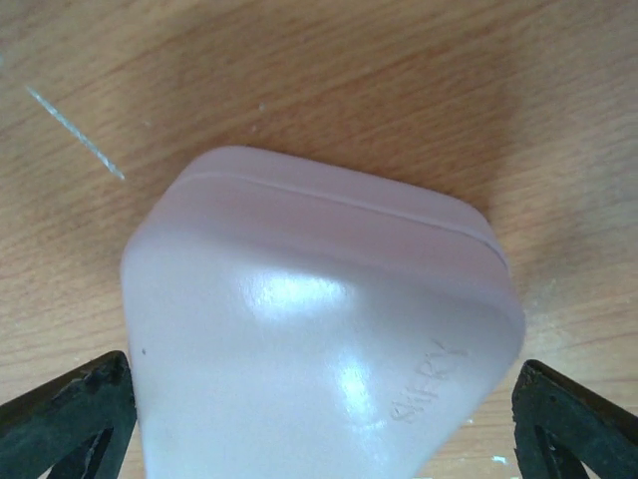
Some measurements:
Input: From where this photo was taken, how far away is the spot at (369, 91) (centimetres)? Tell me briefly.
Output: The range from the camera to the spot at (369, 91) is 6.9 centimetres.
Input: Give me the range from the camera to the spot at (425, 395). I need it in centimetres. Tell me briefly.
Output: Looking through the camera, the spot at (425, 395) is about 7.1 centimetres away.
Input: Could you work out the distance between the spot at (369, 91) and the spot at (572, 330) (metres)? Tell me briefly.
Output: The Euclidean distance from the spot at (369, 91) to the spot at (572, 330) measures 0.081 metres.
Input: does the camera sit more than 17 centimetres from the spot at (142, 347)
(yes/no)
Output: No
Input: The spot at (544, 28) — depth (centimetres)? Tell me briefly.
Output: The spot at (544, 28) lies at roughly 6.1 centimetres from the camera.
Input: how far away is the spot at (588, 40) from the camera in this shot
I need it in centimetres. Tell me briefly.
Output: Looking through the camera, the spot at (588, 40) is about 6.1 centimetres away.
